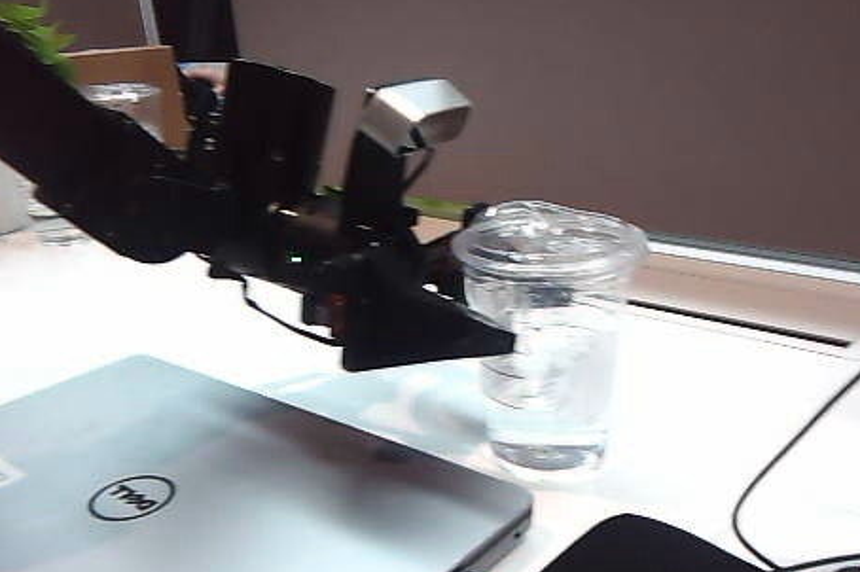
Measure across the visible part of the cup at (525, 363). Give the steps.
Physical span ≈ 13.5 cm
Endpoints: (505, 462), (558, 206)
Span in pixels = √((558 - 505)² + (462 - 206)²) = 261 px
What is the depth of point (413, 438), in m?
0.496
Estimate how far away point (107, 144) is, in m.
0.427
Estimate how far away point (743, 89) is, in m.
0.670
